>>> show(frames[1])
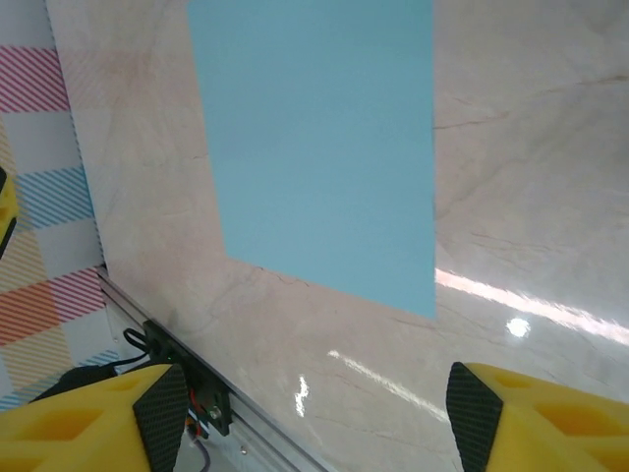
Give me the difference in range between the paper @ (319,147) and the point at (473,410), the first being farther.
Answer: approx. 14.6 cm
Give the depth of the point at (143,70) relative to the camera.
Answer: approx. 35.4 cm
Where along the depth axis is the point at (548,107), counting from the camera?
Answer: approx. 13.8 cm
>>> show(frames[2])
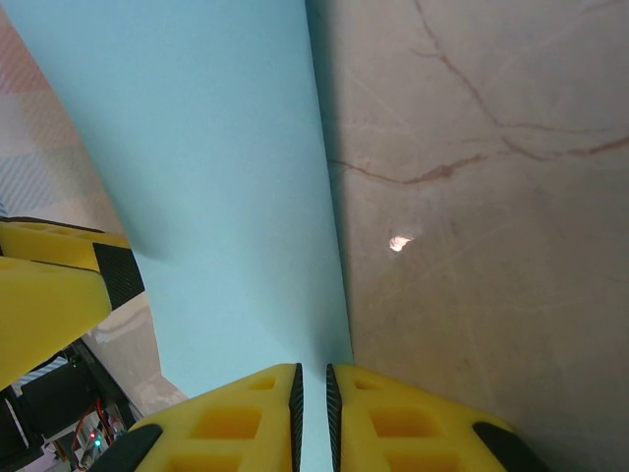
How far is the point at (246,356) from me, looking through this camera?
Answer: approx. 12.1 cm
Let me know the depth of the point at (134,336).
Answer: approx. 23.8 cm
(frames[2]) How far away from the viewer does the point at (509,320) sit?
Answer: approx. 5.6 cm
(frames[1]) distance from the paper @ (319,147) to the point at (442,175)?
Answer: approx. 7.7 cm
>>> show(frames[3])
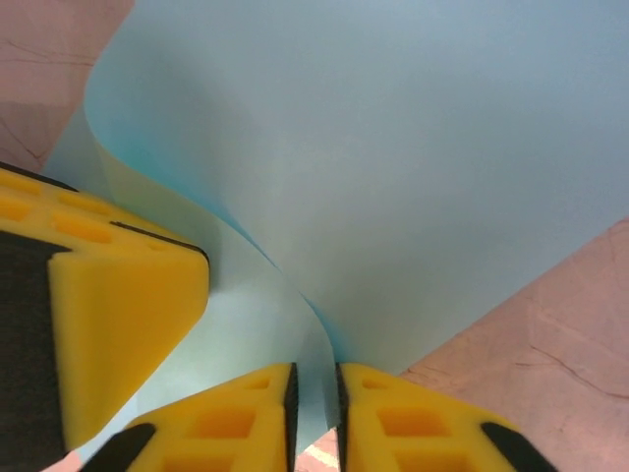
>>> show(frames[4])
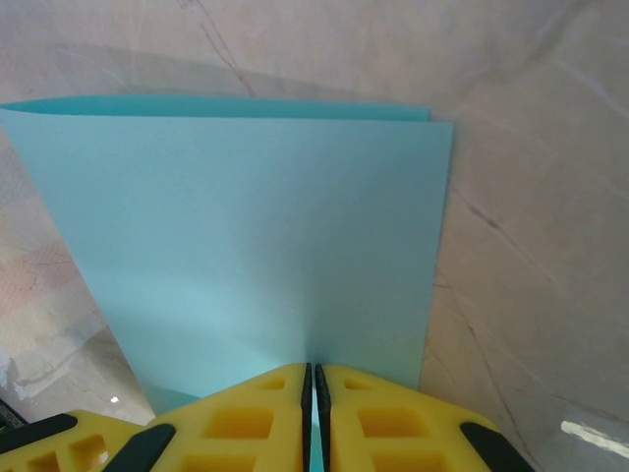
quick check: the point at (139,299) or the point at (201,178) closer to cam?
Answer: the point at (201,178)
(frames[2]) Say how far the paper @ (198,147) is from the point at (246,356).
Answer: approx. 6.6 cm
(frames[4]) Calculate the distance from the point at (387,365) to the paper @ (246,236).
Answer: approx. 3.9 cm
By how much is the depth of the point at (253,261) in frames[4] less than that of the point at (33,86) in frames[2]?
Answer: 11.4 cm
